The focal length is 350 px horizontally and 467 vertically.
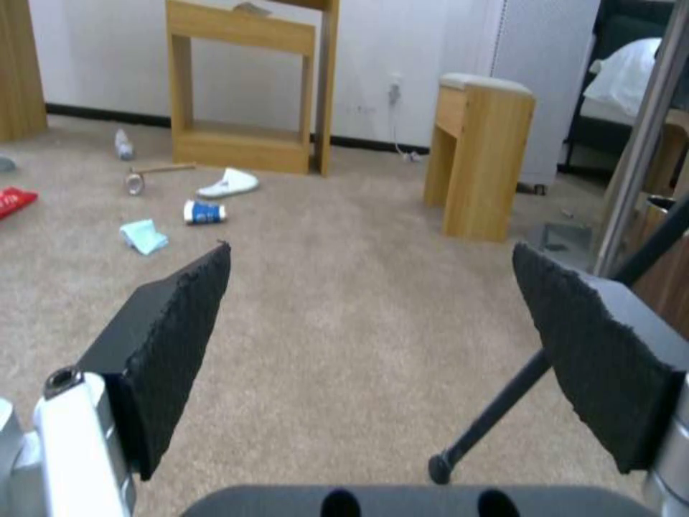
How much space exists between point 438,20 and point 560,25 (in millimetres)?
713

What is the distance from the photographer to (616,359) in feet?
0.269

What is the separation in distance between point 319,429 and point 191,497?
0.183 metres

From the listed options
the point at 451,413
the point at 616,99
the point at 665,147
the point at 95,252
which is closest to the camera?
the point at 451,413

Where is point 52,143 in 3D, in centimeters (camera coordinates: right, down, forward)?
(-124.4, -36.3, 143.9)

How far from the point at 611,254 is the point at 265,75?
1.810 m

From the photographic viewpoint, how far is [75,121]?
1789mm

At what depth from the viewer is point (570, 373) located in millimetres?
98

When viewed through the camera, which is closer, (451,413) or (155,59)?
(451,413)

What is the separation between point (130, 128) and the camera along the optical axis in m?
1.820

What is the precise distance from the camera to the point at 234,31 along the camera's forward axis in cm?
136.0

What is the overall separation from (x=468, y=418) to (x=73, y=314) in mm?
741

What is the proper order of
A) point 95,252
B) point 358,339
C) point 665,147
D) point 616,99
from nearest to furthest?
1. point 358,339
2. point 95,252
3. point 665,147
4. point 616,99

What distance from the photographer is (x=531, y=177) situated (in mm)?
1837

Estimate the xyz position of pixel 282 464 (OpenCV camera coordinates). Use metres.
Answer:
(-0.087, 0.213, 0.470)

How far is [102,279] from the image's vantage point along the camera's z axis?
2.437 ft

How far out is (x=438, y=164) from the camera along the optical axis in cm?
144.7

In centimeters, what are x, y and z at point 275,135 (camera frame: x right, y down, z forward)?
(-35.3, -46.1, 171.6)

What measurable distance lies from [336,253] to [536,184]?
4.606 feet

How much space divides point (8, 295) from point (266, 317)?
1.625 feet

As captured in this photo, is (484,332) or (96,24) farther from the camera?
(96,24)

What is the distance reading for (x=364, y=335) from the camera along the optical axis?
718 millimetres

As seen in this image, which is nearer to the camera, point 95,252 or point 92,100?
point 95,252
